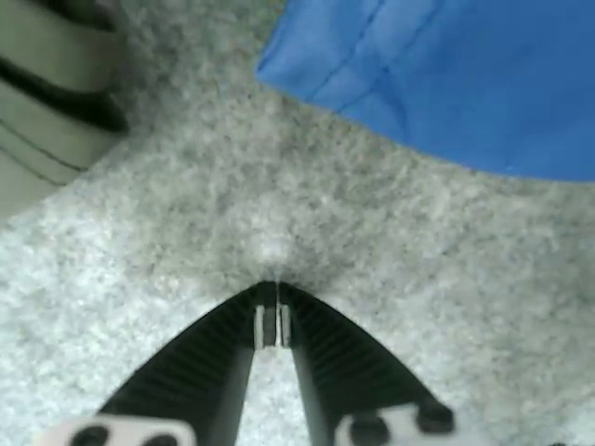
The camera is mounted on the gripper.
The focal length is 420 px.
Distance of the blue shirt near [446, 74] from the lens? around 0.095m
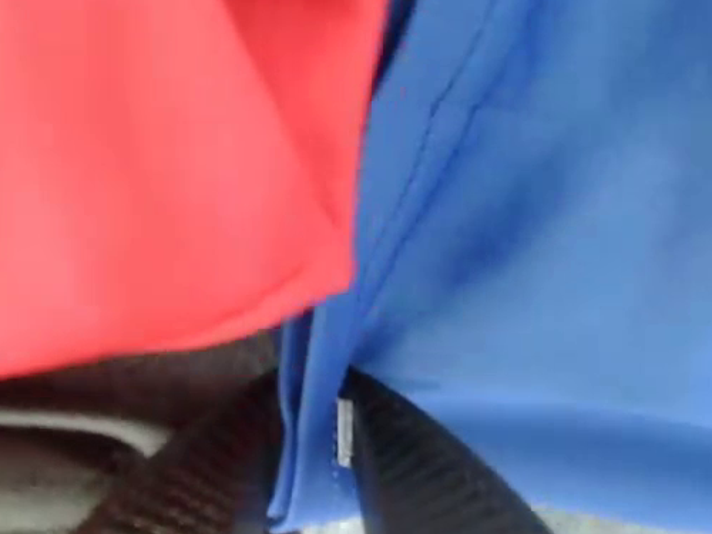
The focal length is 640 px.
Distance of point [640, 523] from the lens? around 0.130m
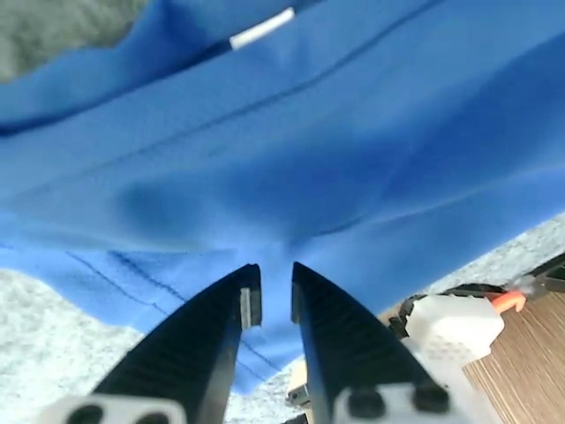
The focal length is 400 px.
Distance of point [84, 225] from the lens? around 0.108m
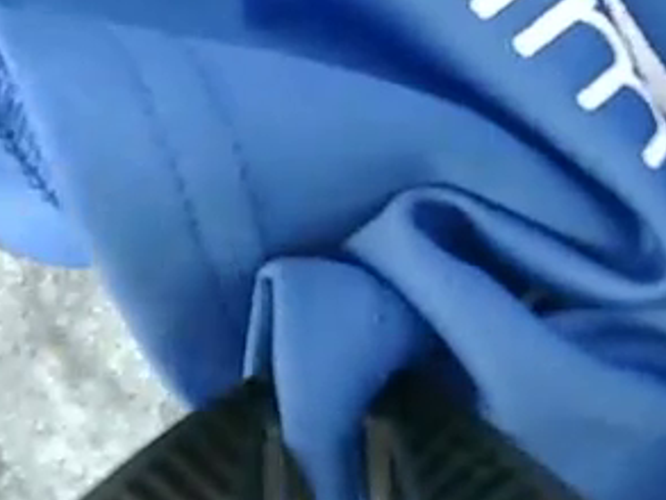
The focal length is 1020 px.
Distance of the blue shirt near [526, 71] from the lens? around 0.122m
